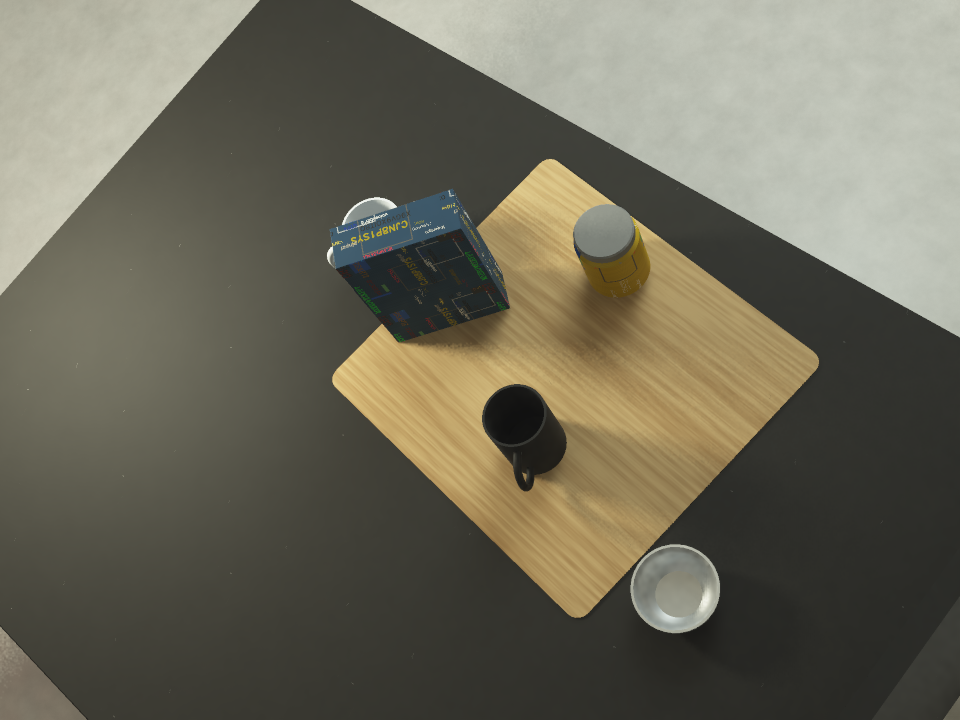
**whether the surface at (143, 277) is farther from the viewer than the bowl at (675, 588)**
Yes

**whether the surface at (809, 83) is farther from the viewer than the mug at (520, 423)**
Yes

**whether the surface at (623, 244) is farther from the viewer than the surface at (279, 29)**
No

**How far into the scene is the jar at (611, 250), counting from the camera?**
The camera is 1.54 m from the jar at (611, 250).

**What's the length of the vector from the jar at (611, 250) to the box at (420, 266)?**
0.23 m

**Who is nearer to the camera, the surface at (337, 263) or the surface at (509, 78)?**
The surface at (337, 263), it seems.

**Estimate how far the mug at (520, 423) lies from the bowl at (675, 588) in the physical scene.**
About 0.29 m, straight-line.

